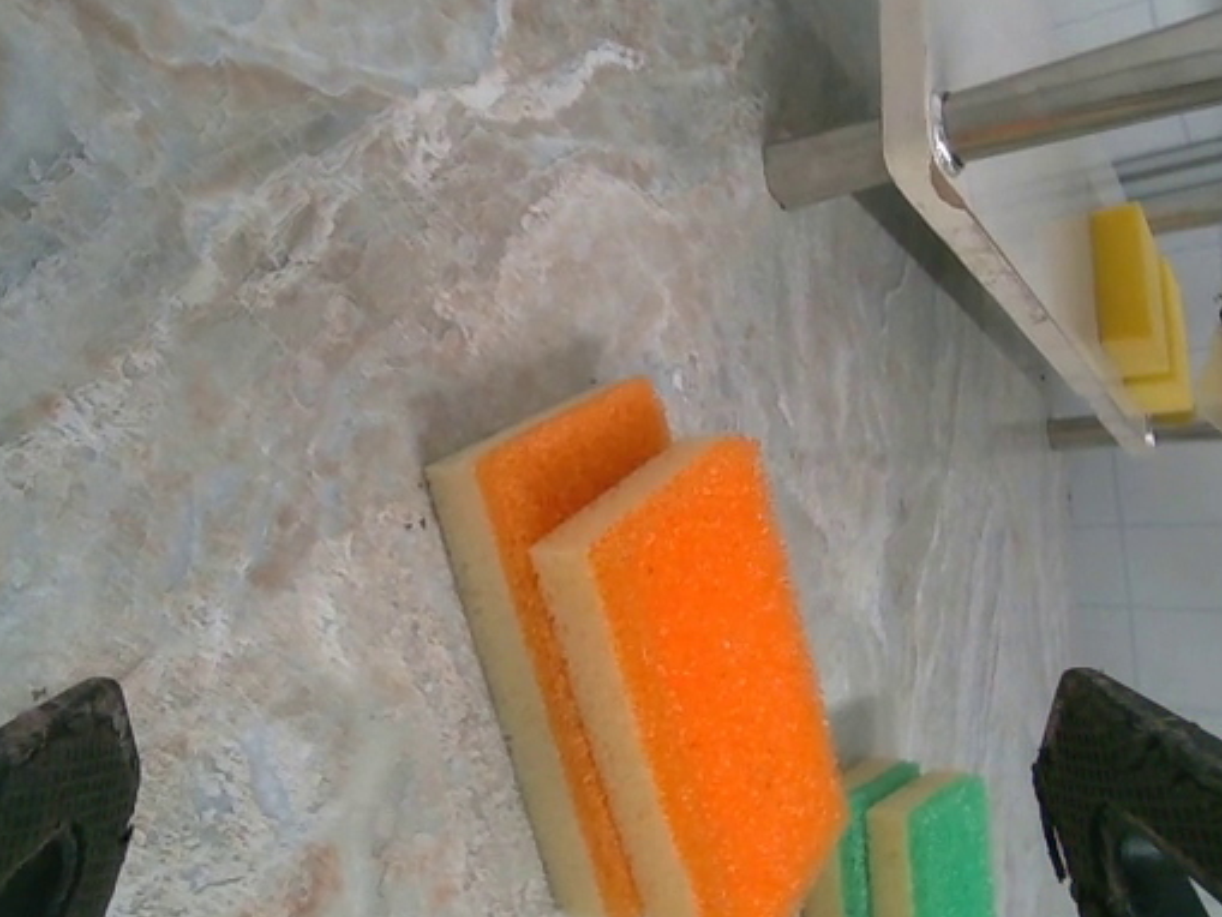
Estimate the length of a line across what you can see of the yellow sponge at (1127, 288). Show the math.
True span ≈ 10.2 cm
Edges: (1118, 206), (1138, 375)
Span in the image = √((1138 - 1118)² + (375 - 206)²) = 170 px
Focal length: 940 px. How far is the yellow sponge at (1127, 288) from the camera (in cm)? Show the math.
Distance from the camera = focal length × true span / span in the image = 940 × 10.2 / 170 = 56.4 cm
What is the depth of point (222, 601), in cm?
16.6
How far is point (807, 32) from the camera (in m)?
0.411
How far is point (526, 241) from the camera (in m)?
0.243
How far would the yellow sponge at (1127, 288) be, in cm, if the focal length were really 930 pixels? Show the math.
Distance from the camera = focal length × true span / span in the image = 930 × 10.2 / 170 = 55.8 cm
